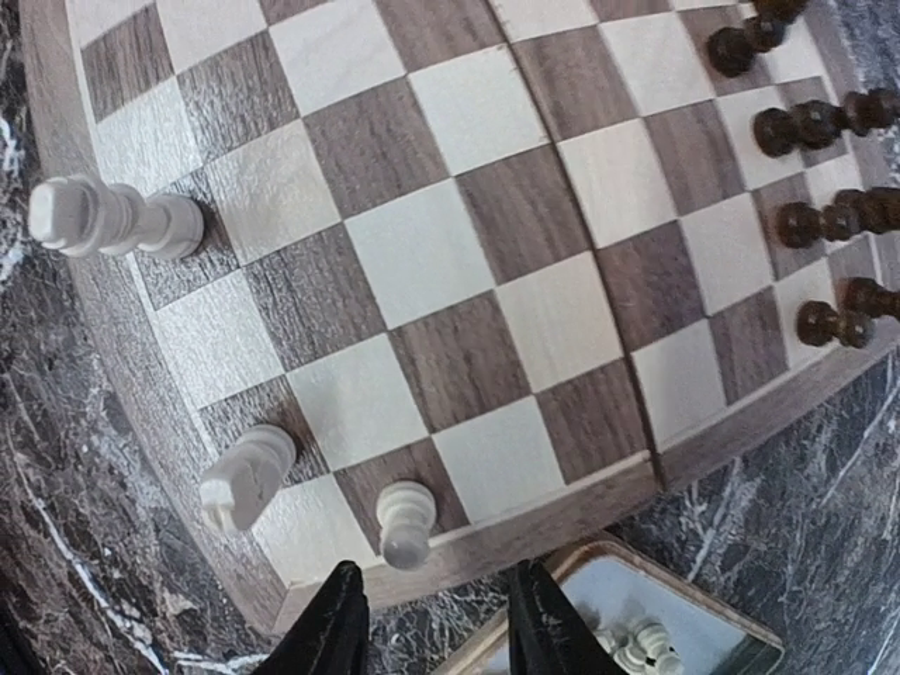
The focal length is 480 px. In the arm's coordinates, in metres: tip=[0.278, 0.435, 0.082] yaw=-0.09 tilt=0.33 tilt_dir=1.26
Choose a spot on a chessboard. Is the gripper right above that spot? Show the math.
Chessboard: pixel (492, 270)
Spot straight below the gripper: (433, 542)
Offset right in the picture ≈ 0.017 m
Offset up in the picture ≈ 0.066 m
Picture right, in the arm's axes = (cos(yaw), sin(yaw)) = (cos(-0.09), sin(-0.09)) = (0.996, -0.090)
Picture up, in the arm's axes = (-sin(yaw), cos(yaw)) = (0.090, 0.996)
Move = offset right · picture right + offset up · picture up = 0.017 · (0.996, -0.090) + 0.066 · (0.090, 0.996) = (0.023, 0.064) m
Goal = tip + move = (0.278, 0.435) + (0.023, 0.064) = (0.301, 0.499) m
Distance to move = √(0.023² + 0.064²) = 0.068 m
Lined up (within 0.02 m)? 0.068 ≥ 0.02, so no
